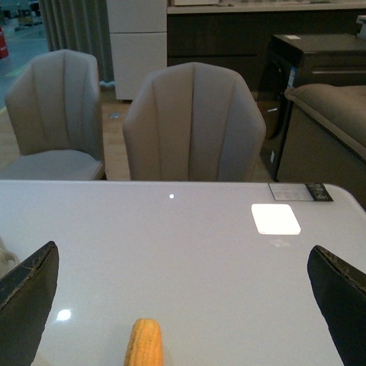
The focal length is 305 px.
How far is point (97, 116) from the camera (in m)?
1.348
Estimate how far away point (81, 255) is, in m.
0.583
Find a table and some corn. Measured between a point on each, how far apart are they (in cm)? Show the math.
Table: pixel (181, 230), depth ≈ 64.3 cm
Corn: pixel (144, 344), depth ≈ 37.2 cm
Offset in the image plane ≈ 12.2 cm
Depth offset = 64.3 − 37.2 = 27.1 cm
Total distance = √(offset in the image plane² + depth offset²) = √(12.2² + 27.1²) = 29.7 cm
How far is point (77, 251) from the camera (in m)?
0.591
